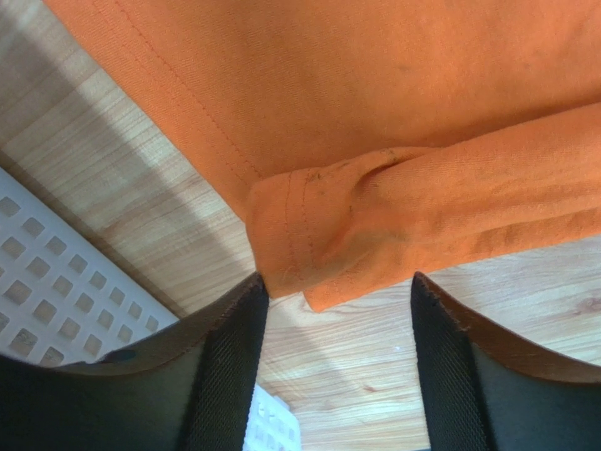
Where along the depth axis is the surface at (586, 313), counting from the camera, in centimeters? 17.2 cm
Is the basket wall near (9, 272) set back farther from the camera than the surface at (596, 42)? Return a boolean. true
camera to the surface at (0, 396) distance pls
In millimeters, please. 39 mm
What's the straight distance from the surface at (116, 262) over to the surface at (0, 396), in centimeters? 17.5 cm
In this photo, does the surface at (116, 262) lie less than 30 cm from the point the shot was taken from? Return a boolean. true
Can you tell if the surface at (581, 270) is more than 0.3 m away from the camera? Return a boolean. false
